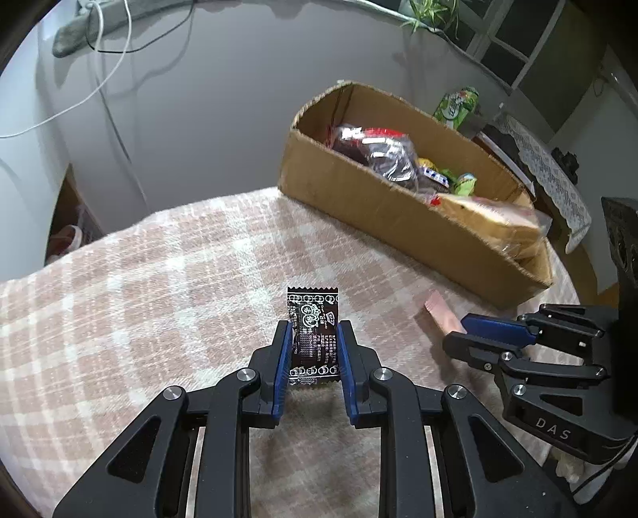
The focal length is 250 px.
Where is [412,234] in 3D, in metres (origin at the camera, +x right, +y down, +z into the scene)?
(0.068, -0.021, 0.161)

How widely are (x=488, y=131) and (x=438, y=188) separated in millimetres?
907

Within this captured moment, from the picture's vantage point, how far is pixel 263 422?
2.57 inches

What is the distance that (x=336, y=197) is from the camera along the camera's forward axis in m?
0.165

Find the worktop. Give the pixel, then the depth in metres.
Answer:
(152, 279), 0.131 metres

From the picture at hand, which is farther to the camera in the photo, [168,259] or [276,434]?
[168,259]

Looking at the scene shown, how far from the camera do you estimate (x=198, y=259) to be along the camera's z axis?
14.6 cm

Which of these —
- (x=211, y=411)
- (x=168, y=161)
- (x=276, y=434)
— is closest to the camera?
(x=211, y=411)

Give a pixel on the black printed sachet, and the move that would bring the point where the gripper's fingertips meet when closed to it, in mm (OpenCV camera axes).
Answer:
(313, 319), offset (0, -8, -14)

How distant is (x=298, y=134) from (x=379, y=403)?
147 millimetres

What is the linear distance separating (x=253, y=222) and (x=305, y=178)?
0.157 ft

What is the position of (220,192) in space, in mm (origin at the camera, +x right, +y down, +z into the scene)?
(-270, -208, 645)

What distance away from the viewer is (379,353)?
0.481 feet

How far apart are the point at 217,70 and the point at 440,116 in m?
0.732

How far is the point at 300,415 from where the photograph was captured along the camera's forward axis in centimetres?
11.9

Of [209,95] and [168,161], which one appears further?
[168,161]

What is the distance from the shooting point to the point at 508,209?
0.166m

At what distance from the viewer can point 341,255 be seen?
0.175 meters

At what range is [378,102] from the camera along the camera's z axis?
229 millimetres
